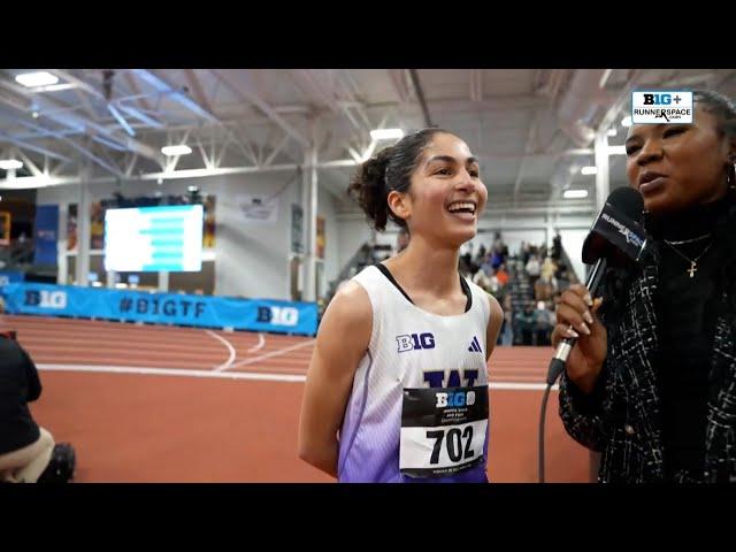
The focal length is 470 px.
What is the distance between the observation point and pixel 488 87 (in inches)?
483

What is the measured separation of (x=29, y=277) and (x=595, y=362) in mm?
18471

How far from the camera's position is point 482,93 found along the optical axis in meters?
12.5

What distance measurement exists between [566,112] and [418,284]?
933 cm

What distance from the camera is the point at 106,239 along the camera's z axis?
49.0ft

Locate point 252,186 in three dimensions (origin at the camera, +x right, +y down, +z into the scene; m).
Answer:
(-4.22, -3.26, 17.36)

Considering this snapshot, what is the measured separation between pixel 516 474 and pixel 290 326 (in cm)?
1003

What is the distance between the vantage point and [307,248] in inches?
588

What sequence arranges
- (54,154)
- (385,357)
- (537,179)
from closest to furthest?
1. (385,357)
2. (54,154)
3. (537,179)

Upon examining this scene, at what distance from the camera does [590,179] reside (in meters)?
5.43

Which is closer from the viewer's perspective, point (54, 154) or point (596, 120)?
point (596, 120)

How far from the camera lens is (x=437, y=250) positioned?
4.59 feet

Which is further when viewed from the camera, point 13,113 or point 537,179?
point 537,179

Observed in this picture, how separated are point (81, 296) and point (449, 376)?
14481 mm

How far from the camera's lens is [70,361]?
7977mm

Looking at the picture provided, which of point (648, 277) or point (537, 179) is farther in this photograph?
point (537, 179)

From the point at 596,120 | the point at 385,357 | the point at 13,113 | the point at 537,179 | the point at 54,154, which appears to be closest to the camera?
the point at 385,357

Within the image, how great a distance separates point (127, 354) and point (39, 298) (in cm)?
631

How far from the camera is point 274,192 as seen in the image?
56.7 feet

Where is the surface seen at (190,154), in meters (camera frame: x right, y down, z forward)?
(-6.22, -4.25, 16.62)

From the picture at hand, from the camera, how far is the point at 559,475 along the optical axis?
3262 mm

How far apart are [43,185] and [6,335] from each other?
48.7 feet

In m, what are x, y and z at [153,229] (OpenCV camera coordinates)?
(-5.73, -1.24, 12.69)
